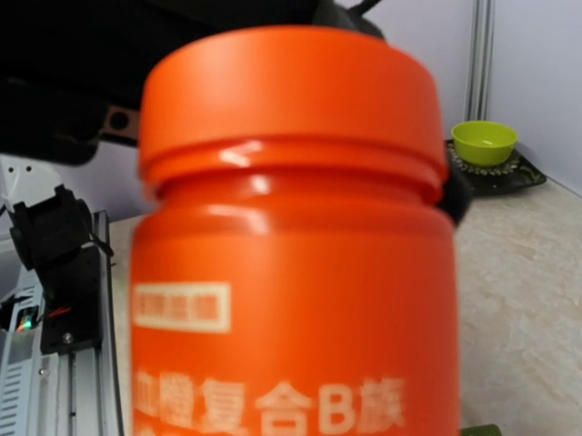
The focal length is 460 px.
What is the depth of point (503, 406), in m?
0.38
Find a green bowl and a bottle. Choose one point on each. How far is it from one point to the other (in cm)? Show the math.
Green bowl: at (484, 143), depth ≈ 78.4 cm
Bottle: at (294, 303), depth ≈ 4.8 cm
Gap across the image ≈ 38.0 cm
Depth gap = 78.4 − 4.8 = 73.6 cm
Distance = √(gap across the image² + depth gap²) = √(38.0² + 73.6²) = 82.8 cm
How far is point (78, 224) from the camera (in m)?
0.48
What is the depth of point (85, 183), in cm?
71.2
